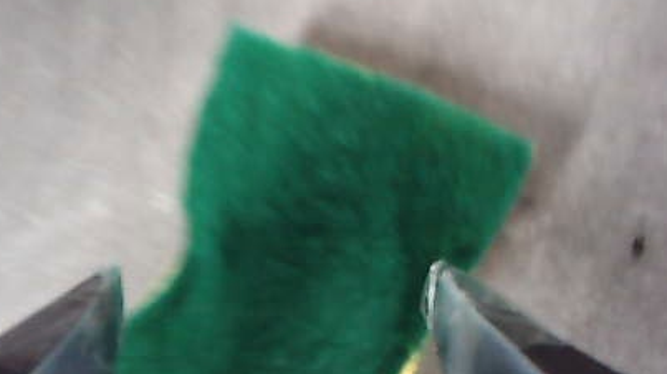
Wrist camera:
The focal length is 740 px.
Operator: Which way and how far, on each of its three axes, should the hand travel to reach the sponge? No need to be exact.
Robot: right: 14 mm, then up: 3 mm, then forward: 41 mm
